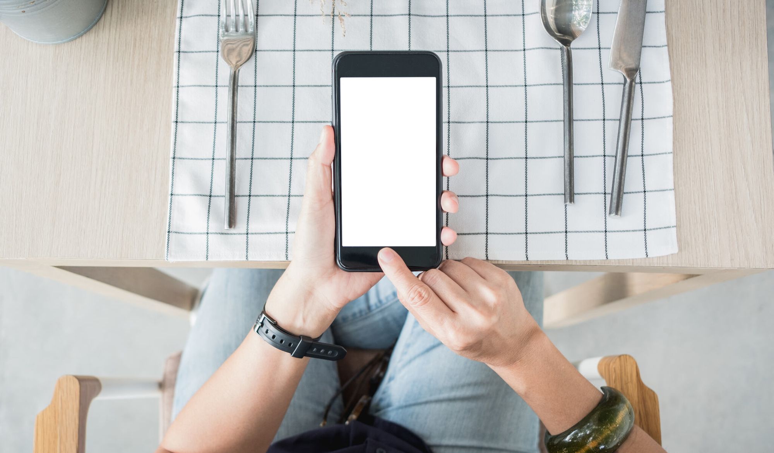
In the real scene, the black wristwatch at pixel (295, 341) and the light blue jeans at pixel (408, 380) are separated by 0.128 metres, point to point.
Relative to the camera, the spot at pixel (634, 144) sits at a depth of 0.405 metres.
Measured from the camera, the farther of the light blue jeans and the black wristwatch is the light blue jeans.
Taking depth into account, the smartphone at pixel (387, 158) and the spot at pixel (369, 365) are 0.233 metres apart.
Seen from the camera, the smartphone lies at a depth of 0.369 metres.
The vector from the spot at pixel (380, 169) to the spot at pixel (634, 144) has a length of 0.194 metres.
